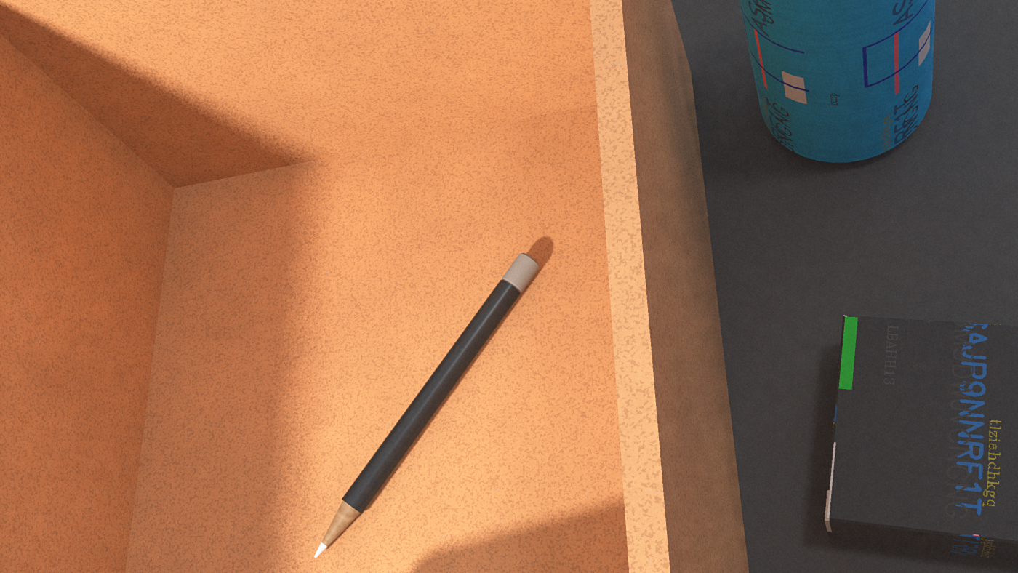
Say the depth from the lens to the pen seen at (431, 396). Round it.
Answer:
0.44 metres.
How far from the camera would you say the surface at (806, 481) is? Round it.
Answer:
0.40 metres.
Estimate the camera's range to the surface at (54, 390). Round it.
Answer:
0.44 metres.
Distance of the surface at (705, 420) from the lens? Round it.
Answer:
0.34 metres.
